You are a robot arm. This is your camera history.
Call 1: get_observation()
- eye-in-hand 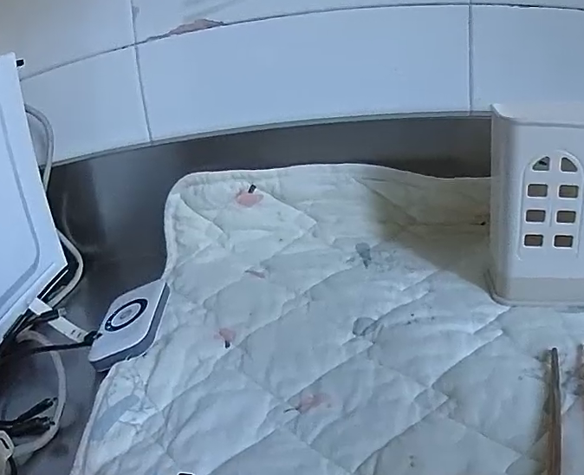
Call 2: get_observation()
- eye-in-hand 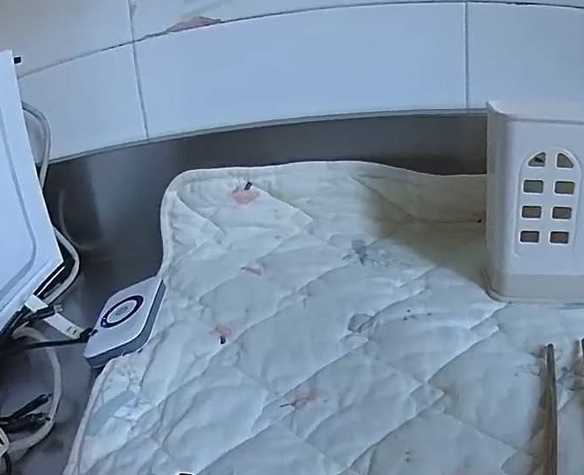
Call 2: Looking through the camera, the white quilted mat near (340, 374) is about 33.1 cm away.
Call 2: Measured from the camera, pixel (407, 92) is 50.0 cm away.
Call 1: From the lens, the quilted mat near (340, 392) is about 31.9 cm away.
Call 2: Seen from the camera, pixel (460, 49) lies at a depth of 47.2 cm.
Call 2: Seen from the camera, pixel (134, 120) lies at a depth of 55.7 cm.
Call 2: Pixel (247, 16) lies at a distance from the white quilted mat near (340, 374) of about 35.4 cm.
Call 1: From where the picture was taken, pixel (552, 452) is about 23.9 cm away.
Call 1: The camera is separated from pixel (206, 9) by 49.6 cm.
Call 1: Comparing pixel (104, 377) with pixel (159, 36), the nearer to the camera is pixel (104, 377).
